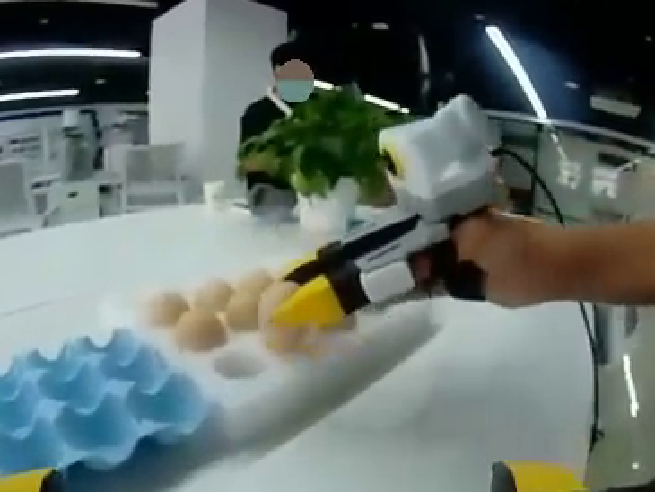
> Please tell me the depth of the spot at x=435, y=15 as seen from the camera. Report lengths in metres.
3.695 metres.
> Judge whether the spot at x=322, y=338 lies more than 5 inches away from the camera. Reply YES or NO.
YES.
